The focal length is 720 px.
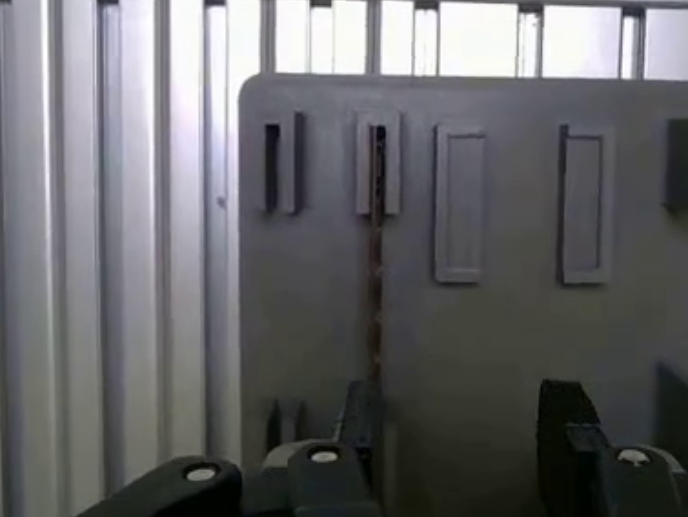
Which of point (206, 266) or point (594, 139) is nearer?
point (594, 139)

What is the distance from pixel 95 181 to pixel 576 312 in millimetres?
189

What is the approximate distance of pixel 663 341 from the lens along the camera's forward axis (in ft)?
0.882

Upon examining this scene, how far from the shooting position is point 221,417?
291 mm

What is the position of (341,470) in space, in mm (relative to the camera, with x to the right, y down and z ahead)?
(0, 31, 109)

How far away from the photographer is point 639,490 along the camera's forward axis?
9.7 cm

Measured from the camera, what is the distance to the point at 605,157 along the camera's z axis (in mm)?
252

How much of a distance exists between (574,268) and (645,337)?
42 millimetres

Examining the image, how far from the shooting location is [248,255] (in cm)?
27.2

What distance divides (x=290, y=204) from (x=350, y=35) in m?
0.071

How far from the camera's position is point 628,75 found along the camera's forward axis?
0.266m

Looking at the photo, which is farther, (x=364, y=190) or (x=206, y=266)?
(x=206, y=266)

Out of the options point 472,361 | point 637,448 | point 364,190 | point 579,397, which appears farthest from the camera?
point 472,361

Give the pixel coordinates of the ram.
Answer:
[377,246]

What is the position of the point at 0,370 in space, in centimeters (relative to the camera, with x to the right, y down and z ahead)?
(-13.3, 4.3, 29.4)

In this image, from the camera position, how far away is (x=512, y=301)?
0.270m

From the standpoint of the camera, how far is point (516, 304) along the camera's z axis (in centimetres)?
27.0

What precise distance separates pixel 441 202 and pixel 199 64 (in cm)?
10.5
